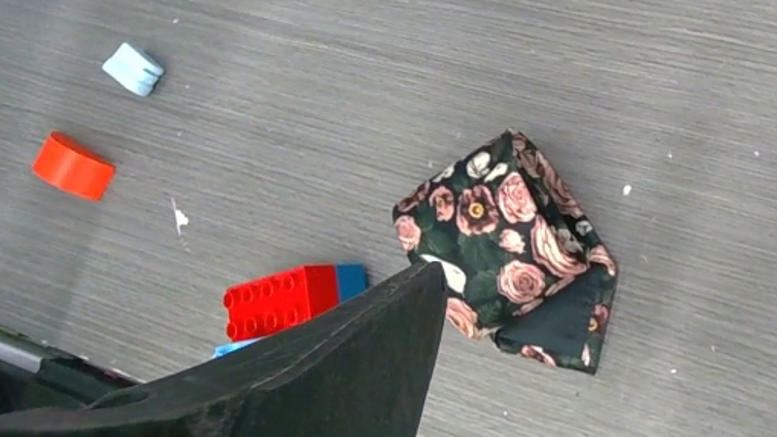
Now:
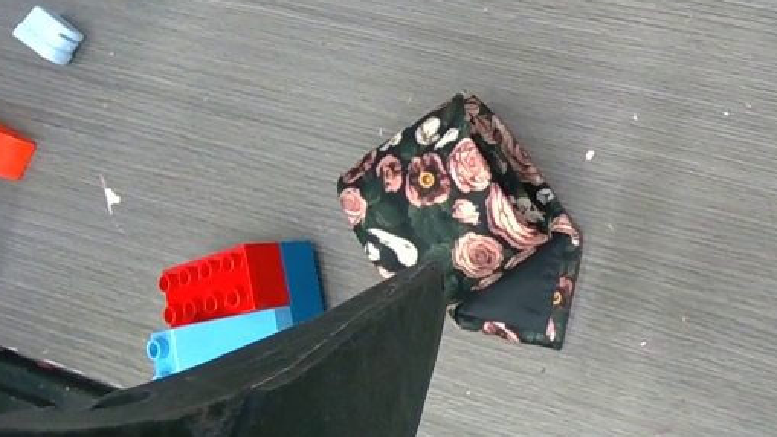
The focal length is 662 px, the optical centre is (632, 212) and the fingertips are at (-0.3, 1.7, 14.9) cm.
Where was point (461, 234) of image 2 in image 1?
[507, 262]
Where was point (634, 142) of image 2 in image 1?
[669, 179]
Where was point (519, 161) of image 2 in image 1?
[560, 194]
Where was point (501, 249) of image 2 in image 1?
[543, 277]
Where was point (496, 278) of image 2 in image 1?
[537, 304]
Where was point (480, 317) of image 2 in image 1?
[518, 340]
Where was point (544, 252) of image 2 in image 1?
[582, 281]
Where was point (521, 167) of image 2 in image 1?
[562, 200]
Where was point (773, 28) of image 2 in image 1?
out of view
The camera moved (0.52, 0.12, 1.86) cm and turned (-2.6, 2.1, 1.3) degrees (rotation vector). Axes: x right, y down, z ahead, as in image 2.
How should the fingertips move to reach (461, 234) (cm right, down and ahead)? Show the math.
Match in image 1: (507, 262)
Lens distortion: small
Without the rotation = (507, 262) rotated by (2.6, -2.1, -1.3) degrees = (483, 235)
Parallax in x = 483 - 461 = 22 px
Pixels from centre = 483 - 632 = -149 px
Depth = (focal length · move right - pixels from centre · move ahead) / parallax = (662 · 0.52 - (-149) · 1.86) / 22 = (344.24 - (-277.14)) / 22 = 621.38 / 22 = 28.2 cm
Right of the camera = (x - centre x) · depth / focal length = (461 - 632) · 28.2 / 662 = -7.3 cm
Down from the camera = (y - centre y) · depth / focal length = (234 - 212) · 28.2 / 662 = 0.9 cm
From the fingertips = (right, down, depth) - fingertips = (-7.3, 0.9, 28.2) - (-0.3, 1.7, 14.9) = (-7.0, -0.8, 13.3) cm
Between the fingers? no
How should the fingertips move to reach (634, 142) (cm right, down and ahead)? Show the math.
Match in image 1: (669, 179)
Lens distortion: small
Without the rotation = (669, 179) rotated by (2.6, -2.1, -1.3) degrees = (644, 148)
Parallax in x = 644 - 634 = 10 px
Pixels from centre = 644 - 632 = 12 px
Depth = (focal length · move right - pixels from centre · move ahead) / parallax = (662 · 0.52 - 12 · 1.86) / 10 = (344.24 - 22.32) / 10 = 321.92 / 10 = 32.2 cm
Right of the camera = (x - centre x) · depth / focal length = (634 - 632) · 32.2 / 662 = 0.1 cm
Down from the camera = (y - centre y) · depth / focal length = (142 - 212) · 32.2 / 662 = -3.4 cm
From the fingertips = (right, down, depth) - fingertips = (0.1, -3.4, 32.2) - (-0.3, 1.7, 14.9) = (0.4, -5.1, 17.3) cm
Between the fingers? no
